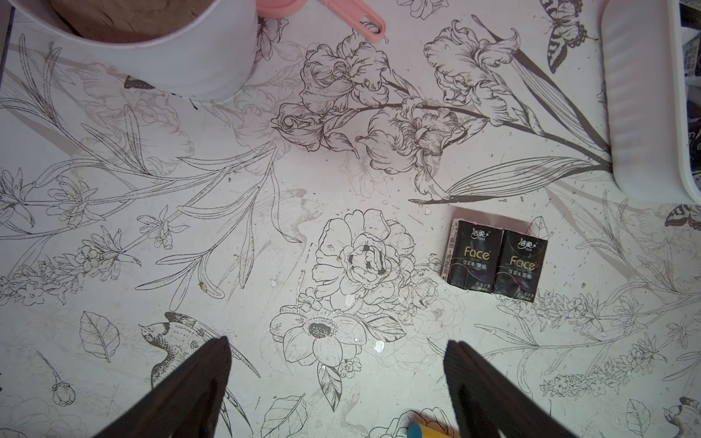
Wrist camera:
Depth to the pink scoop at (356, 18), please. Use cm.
Roughly 24.4 cm
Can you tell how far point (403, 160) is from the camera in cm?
Roughly 25.5 cm
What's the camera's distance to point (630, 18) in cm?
Roughly 27.5 cm
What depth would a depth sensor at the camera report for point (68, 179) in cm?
Roughly 22.2 cm
